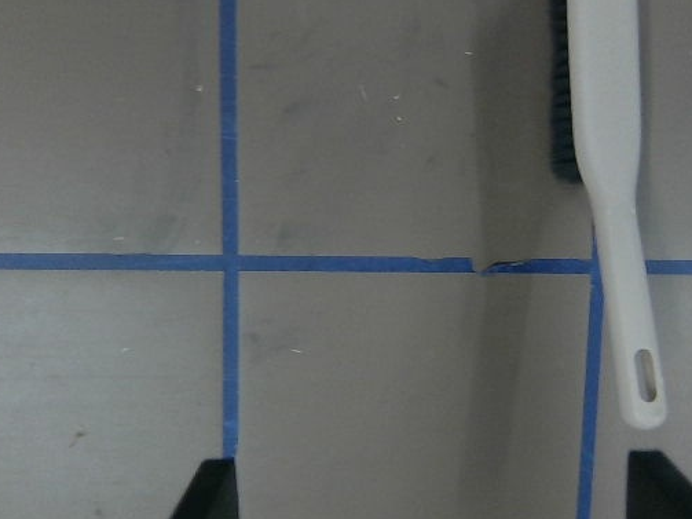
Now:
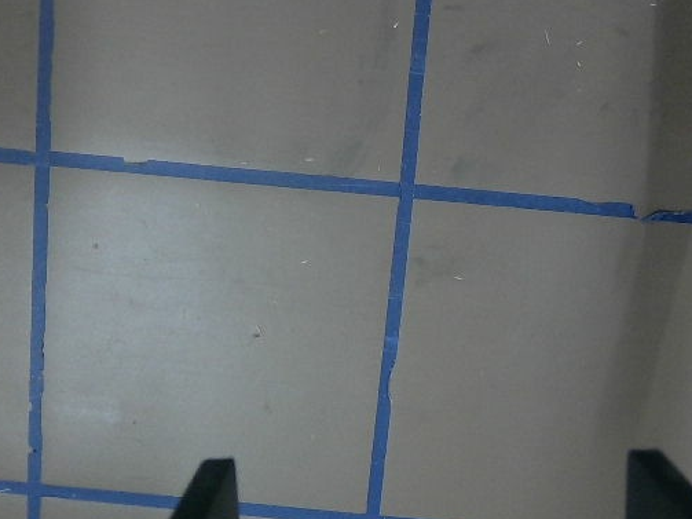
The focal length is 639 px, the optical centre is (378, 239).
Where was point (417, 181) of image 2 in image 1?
[241, 252]
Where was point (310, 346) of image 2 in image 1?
[140, 440]
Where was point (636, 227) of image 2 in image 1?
[476, 281]
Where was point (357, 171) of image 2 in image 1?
[173, 247]
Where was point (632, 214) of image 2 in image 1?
[470, 268]
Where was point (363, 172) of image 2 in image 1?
[181, 247]
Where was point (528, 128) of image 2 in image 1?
[354, 188]
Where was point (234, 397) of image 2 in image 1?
[60, 504]
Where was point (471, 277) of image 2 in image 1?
[309, 348]
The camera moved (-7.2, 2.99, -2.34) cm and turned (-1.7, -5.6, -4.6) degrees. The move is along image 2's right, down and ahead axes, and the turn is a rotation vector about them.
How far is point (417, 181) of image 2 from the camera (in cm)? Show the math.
In image 1: (241, 252)
Lens distortion: small
Without the rotation = (241, 252) rotated by (1.7, 5.6, 4.6) degrees = (305, 225)
Shift in x = 305 - 417 = -112 px
Pixels from centre = 305 - 378 = -73 px
Depth = (focal length * move right - pixels from centre * move ahead) / shift = (639 * (-7.2) - (-73) * (-2.34)) / (-112) = (-4600.8 - 170.82) / (-112) = -4771.62 / (-112) = 42.6 cm
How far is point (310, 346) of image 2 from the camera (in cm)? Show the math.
In image 1: (140, 440)
Lens distortion: small
Without the rotation = (140, 440) rotated by (1.7, 5.6, 4.6) degrees = (197, 397)
Shift in x = 197 - 310 = -113 px
Pixels from centre = 197 - 378 = -181 px
Depth = (focal length * move right - pixels from centre * move ahead) / shift = (639 * (-7.2) - (-181) * (-2.34)) / (-113) = (-4600.8 - 423.54) / (-113) = -5024.34 / (-113) = 44.5 cm
